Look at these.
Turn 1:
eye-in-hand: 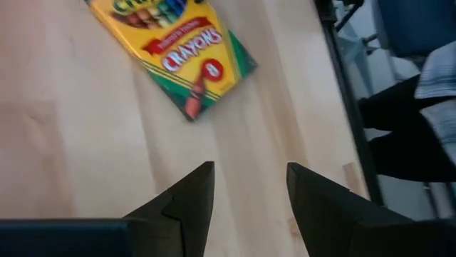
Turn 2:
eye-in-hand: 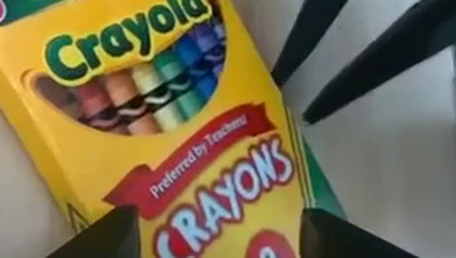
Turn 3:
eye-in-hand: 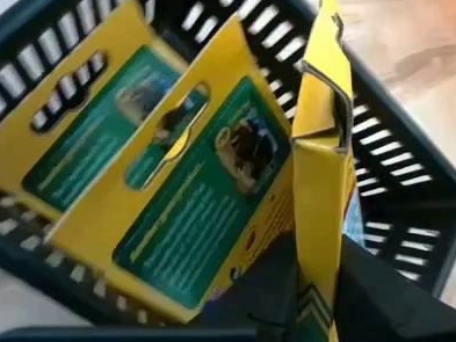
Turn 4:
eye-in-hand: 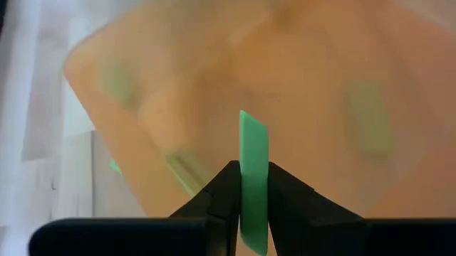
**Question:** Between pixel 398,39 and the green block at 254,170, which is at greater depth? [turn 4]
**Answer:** Pixel 398,39 is further away.

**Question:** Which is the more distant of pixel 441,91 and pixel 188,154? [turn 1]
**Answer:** Pixel 441,91, I'd say.

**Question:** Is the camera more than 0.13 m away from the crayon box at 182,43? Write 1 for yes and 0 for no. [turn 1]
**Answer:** 1

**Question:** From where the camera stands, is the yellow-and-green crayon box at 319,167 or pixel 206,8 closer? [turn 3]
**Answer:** The yellow-and-green crayon box at 319,167, I think.

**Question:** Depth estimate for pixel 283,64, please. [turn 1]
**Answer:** Around 0.204 m.

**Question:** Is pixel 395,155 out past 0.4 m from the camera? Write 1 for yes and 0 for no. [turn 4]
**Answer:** 0

